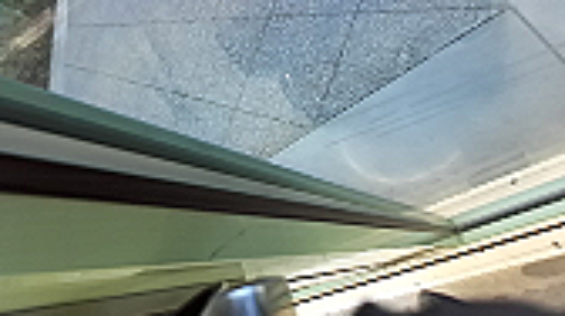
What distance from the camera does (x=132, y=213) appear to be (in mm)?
147

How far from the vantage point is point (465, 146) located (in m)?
0.91

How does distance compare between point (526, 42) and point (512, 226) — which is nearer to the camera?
point (512, 226)

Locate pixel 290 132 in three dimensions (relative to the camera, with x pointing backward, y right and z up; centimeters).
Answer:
(-125.5, 3.9, 10.3)

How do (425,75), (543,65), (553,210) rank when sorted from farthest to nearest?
(425,75)
(543,65)
(553,210)

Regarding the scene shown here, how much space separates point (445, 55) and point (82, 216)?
43.15 inches

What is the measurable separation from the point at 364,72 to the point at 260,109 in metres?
0.46

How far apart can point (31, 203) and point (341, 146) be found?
1057 millimetres

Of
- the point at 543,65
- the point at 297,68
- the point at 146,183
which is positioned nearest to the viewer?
the point at 146,183

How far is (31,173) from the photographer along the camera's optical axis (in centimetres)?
11.6

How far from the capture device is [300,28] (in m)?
1.24

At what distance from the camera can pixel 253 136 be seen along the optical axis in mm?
1339

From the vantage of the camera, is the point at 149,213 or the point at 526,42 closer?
the point at 149,213

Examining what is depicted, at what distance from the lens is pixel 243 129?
4.472 feet

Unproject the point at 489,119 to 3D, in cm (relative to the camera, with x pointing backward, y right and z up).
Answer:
(-87.3, 59.9, 11.1)

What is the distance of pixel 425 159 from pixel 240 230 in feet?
3.01

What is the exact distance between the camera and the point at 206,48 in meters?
1.48

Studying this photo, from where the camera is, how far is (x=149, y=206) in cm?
15.0

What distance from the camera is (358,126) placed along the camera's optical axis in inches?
43.15

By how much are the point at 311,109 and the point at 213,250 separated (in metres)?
1.06

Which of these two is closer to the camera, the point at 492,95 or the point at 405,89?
the point at 492,95

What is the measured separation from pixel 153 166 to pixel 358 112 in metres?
1.02

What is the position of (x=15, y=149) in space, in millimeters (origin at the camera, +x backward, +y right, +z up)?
(-116, -102, 3)
